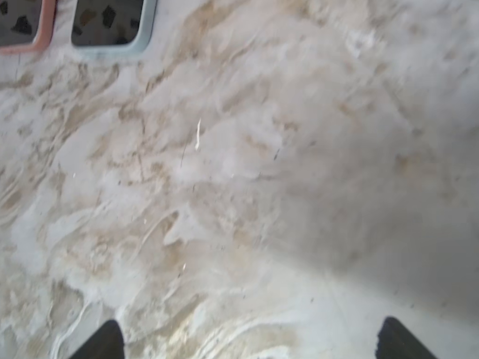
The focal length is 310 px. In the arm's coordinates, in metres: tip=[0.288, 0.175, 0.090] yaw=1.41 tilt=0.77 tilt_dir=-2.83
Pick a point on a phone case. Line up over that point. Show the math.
Phone case: pixel (38, 44)
Where the gripper would land: (307, 289)
Offset right in the image ≈ -0.219 m
Offset up in the image ≈ 0.172 m
Image right, in the arm's axes = (cos(yaw), sin(yaw)) = (cos(1.41), sin(1.41)) = (0.160, 0.987)
Image up, in the arm's axes = (-sin(yaw), cos(yaw)) = (-0.987, 0.160)
Move = offset right × image right + offset up × image up = -0.219 × (0.160, 0.987) + 0.172 × (-0.987, 0.160) = (-0.205, -0.189) m
Target = tip + move = (0.288, 0.175) + (-0.205, -0.189) = (0.083, -0.014) m
Distance to move = √((-0.205)² + (-0.189)²) = 0.279 m
Lined up to begin with (within 0.02 m)? 0.279 ≥ 0.02, so no
